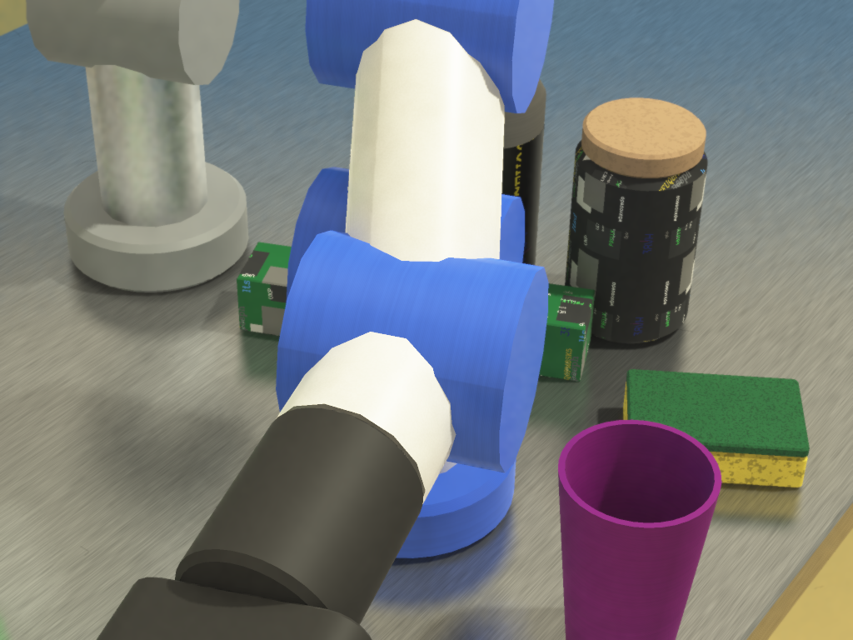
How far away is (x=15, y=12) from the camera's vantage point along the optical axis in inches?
111.51

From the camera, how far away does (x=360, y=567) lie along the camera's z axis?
573 millimetres

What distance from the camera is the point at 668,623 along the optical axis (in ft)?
2.370

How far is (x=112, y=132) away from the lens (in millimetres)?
954

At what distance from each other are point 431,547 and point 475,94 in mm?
239

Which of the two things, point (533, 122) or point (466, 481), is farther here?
point (533, 122)

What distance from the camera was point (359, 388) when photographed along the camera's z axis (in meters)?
0.613

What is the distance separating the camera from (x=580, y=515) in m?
0.685

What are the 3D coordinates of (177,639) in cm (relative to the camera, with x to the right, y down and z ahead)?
(-8.5, 10.9, 55.2)

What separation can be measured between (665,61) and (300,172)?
322 millimetres

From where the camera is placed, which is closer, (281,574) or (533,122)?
(281,574)

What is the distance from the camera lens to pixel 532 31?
71.7 centimetres

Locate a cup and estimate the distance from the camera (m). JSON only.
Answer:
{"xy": [628, 557], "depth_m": 0.685}

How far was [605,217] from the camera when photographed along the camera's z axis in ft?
2.973

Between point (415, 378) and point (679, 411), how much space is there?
27.8 cm

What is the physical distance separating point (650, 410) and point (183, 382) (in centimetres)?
26.4

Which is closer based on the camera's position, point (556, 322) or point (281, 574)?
point (281, 574)

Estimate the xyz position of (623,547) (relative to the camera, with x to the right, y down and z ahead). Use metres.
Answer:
(0.083, 0.096, 0.682)
